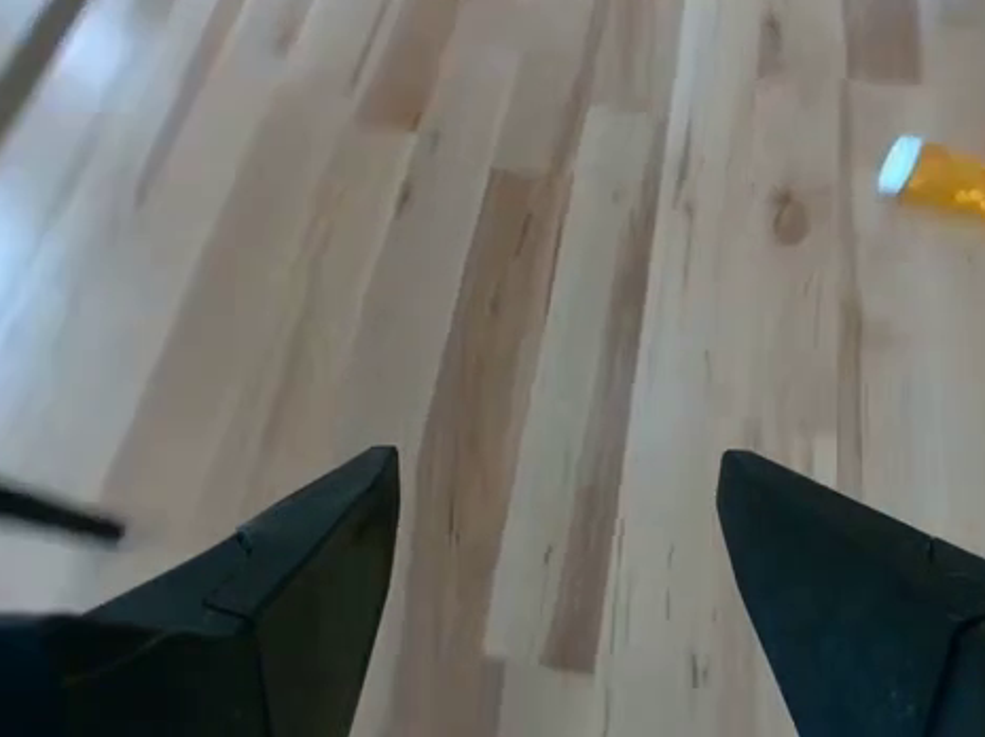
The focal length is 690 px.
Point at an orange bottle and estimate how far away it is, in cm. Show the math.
Position in the image: (933, 176)
Edge pixels: (950, 207), (965, 156)
Size in pixels = sqrt((965 - 950)^2 + (207 - 156)^2) = 53 px
True size: about 2.5 cm
Depth = focal length * true size / size in pixels = 690 * 2.5 / 53 = 32.5 cm
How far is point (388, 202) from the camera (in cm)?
36.2
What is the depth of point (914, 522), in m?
0.28
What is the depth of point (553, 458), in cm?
30.4
